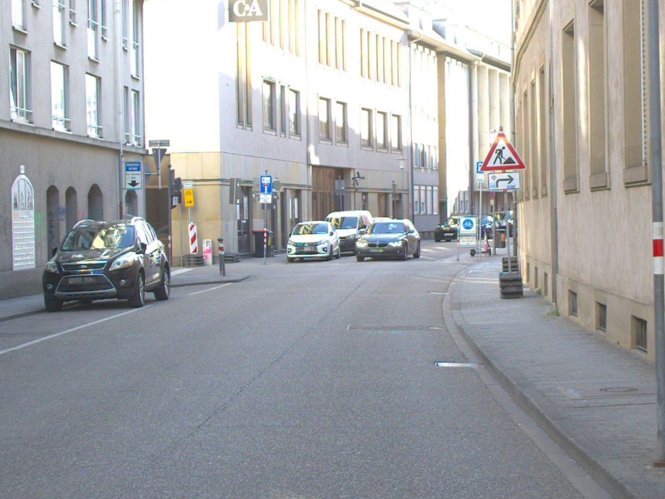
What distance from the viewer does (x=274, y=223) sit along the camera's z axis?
213 feet

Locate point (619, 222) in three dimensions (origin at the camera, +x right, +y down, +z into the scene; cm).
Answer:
(328, -30, 1880)

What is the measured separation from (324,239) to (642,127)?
4397 cm

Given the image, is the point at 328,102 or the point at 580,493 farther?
the point at 328,102

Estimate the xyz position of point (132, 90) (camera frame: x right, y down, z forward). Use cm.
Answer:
(-535, -423, 4389)

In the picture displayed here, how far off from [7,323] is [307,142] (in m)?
44.3

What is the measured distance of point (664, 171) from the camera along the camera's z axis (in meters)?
16.9

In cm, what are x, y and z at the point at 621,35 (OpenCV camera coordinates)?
(320, -236, 1818)

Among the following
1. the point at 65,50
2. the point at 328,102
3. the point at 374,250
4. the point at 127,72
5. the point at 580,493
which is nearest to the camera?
the point at 580,493

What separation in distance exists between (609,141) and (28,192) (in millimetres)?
17054

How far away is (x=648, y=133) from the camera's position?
16960mm

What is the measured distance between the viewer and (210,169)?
59.1m

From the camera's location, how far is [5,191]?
3268cm

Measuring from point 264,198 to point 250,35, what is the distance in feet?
21.4

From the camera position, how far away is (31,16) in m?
34.5

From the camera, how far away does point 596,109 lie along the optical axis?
20865 millimetres

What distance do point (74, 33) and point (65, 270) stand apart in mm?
9586

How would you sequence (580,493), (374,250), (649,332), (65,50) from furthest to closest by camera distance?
(374,250)
(65,50)
(649,332)
(580,493)

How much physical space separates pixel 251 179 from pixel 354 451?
159 feet

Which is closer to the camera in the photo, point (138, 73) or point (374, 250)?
point (138, 73)

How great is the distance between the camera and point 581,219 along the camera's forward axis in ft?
74.4

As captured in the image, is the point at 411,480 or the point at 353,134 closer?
the point at 411,480

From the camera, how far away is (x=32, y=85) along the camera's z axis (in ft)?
114
